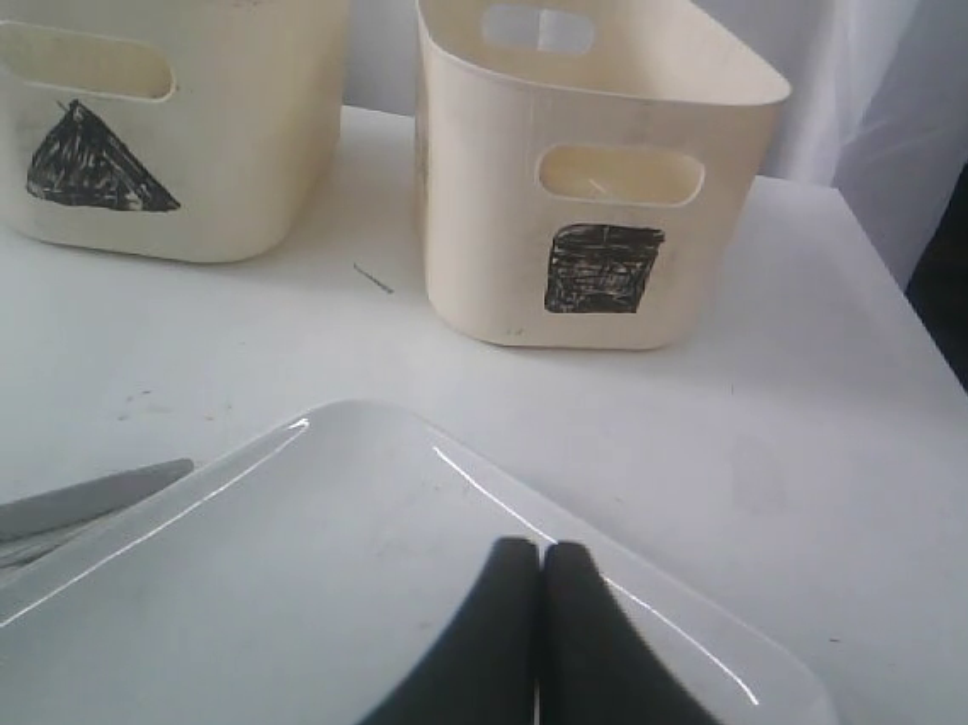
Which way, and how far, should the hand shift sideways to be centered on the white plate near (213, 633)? left: 10.4 cm
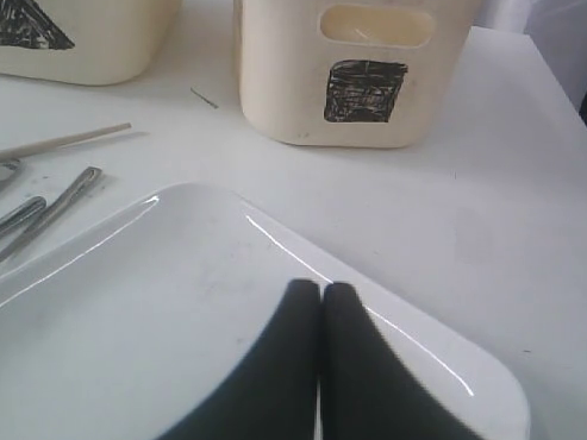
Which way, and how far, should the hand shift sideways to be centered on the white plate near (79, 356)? left: 10.8 cm
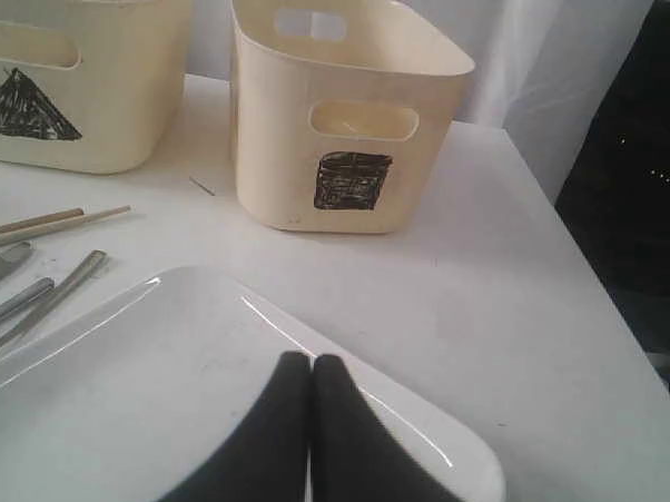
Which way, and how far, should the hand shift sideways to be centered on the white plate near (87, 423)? left: 10.8 cm
